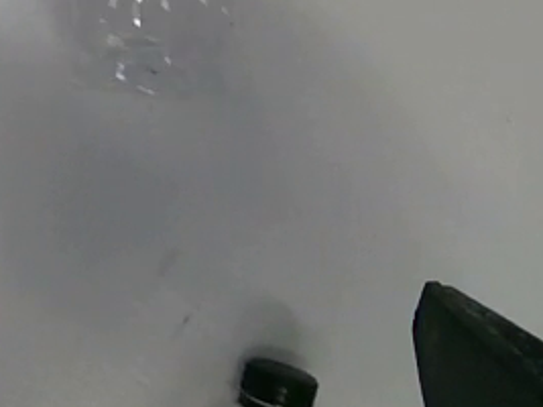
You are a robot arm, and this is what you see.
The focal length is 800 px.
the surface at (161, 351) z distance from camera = 0.334 m.
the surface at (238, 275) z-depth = 0.335 m.
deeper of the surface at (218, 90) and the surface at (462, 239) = The surface at (462, 239).
